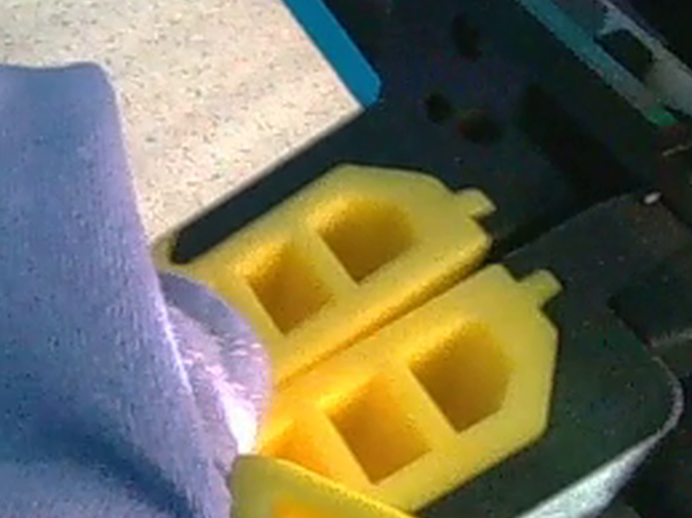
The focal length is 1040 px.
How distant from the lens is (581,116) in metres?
0.14

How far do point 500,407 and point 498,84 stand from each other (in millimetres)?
47

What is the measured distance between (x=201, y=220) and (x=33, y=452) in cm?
5.2

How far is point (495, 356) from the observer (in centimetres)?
12.0

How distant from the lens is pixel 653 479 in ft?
0.49

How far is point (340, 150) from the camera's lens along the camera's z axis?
0.443 ft

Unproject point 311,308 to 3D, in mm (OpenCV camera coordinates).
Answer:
(-4, 6, 128)

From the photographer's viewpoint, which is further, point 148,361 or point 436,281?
point 436,281

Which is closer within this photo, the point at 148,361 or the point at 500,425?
the point at 148,361

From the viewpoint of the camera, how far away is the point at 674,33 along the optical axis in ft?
0.36

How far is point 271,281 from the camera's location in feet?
0.43

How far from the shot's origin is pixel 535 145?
0.14 metres

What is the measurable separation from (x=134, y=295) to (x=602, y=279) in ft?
0.18

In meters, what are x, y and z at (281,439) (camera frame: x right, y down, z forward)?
(-0.007, 0.020, 0.118)

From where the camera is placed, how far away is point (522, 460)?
114mm

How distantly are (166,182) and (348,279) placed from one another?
41.8 cm

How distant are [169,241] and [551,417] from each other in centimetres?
5.1

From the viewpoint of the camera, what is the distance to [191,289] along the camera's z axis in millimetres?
119

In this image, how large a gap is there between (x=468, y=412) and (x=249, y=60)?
21.32 inches

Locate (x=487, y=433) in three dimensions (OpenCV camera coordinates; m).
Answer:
(0.015, 0.018, 0.116)
